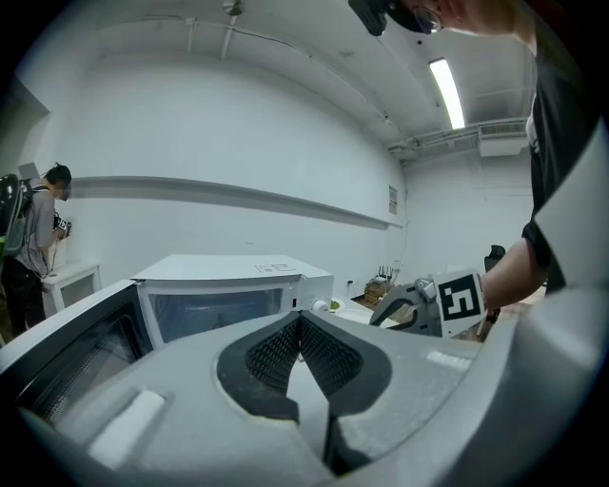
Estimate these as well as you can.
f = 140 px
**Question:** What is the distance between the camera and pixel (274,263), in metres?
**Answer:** ~0.420 m.

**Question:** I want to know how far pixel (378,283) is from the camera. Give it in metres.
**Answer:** ~2.357 m.

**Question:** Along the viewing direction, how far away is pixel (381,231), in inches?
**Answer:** ~102.5 in.

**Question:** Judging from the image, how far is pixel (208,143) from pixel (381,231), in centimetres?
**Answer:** ~292.7 cm.

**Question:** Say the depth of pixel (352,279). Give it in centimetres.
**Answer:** ~224.8 cm.

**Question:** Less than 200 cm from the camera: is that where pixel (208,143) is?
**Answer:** Yes.

